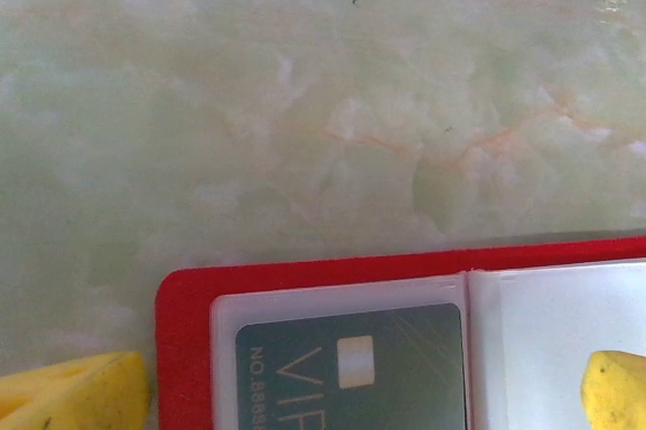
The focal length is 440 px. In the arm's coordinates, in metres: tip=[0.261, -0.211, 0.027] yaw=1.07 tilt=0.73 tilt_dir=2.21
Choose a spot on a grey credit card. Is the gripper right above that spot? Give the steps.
Grey credit card: pixel (358, 388)
Spot straight below the gripper: (352, 340)
Gap right in the picture ≈ 0.001 m
Gap up in the picture ≈ -0.011 m
Picture right, in the arm's axes = (cos(yaw), sin(yaw)) = (cos(1.07), sin(1.07)) = (0.480, 0.877)
Picture up, in the arm's axes = (-sin(yaw), cos(yaw)) = (-0.877, 0.480)
Move = gap right × picture right + gap up × picture up = 0.001 × (0.480, 0.877) + (-0.011) × (-0.877, 0.480) = (0.010, -0.004) m
New position = tip + move = (0.261, -0.211) + (0.010, -0.004) = (0.271, -0.215) m
Length of the move = √(0.010² + (-0.004)²) = 0.011 m
Lined up (within 0.02 m)? 0.011 < 0.02, so yes
